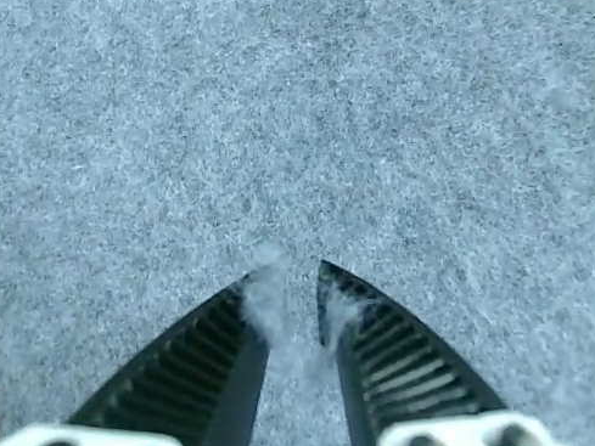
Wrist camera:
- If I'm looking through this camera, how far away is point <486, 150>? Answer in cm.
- 17.8 centimeters from the camera.
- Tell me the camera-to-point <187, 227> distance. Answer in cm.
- Close to 18.7 centimeters.
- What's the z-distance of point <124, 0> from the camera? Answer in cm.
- The camera is 21.2 centimeters from point <124, 0>.
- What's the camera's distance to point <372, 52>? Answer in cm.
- The depth is 19.2 centimeters.
